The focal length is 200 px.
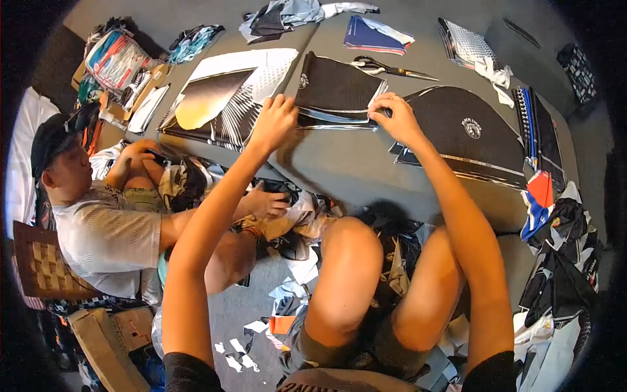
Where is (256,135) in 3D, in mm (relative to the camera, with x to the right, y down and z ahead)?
(-107, -121, 352)

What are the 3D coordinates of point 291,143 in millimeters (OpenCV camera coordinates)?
(-49, -128, 442)

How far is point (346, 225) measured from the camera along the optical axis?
30.4 cm

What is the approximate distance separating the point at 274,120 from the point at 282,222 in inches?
17.30

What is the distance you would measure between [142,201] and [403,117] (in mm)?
896

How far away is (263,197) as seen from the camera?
651 mm

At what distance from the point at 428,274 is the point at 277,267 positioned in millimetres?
635

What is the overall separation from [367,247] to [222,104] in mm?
561

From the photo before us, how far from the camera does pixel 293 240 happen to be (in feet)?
2.519

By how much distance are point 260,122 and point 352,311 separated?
369mm

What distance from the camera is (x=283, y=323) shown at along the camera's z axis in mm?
666

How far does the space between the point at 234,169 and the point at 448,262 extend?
385mm

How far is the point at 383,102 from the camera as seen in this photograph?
342 mm

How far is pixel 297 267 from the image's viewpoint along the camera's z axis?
75.0 centimetres

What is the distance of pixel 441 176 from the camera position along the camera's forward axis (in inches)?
10.35

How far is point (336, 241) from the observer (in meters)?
0.296

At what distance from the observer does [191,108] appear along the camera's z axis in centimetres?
56.8

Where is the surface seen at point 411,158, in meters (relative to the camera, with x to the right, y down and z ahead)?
(0.205, -0.086, 0.378)
